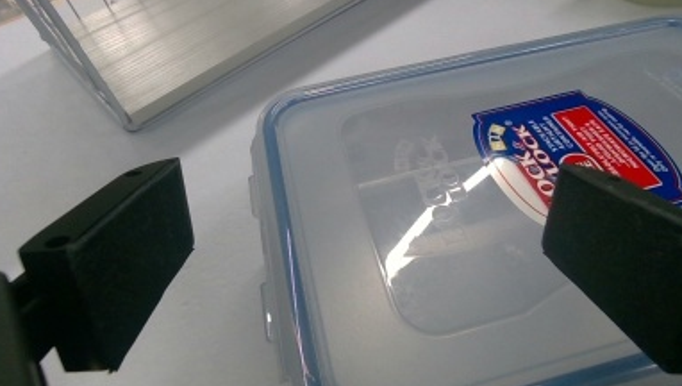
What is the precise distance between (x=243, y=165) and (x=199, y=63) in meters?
0.092

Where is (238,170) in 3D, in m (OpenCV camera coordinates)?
(-0.058, -0.013, 0.221)

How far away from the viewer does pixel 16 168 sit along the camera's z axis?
0.766ft

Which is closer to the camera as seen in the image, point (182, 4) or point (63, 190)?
point (63, 190)

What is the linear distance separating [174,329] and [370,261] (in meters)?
0.117

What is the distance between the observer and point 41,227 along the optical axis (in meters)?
0.206

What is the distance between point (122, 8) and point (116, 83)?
0.112 metres

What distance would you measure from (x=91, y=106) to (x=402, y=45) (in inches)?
8.83

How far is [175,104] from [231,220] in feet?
0.334

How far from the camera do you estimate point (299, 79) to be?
268 mm

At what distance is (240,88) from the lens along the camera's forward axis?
0.874 feet

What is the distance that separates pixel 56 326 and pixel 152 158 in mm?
186

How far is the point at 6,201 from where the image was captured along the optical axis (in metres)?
0.220

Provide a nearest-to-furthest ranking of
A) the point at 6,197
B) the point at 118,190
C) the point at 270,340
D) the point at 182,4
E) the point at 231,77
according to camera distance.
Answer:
the point at 118,190
the point at 270,340
the point at 6,197
the point at 231,77
the point at 182,4

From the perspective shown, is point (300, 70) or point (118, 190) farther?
point (300, 70)

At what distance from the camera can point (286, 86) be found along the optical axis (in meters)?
0.264

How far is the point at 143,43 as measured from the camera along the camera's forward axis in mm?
284

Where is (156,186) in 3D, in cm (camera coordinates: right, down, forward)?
(-3.8, -0.1, 8.0)

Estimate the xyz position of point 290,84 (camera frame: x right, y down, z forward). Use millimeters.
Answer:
(-35, -74, 265)

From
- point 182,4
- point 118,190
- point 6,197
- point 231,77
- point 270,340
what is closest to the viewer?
point 118,190

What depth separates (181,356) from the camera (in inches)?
6.32

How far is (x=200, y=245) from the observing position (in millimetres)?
192

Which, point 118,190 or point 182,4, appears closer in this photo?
point 118,190
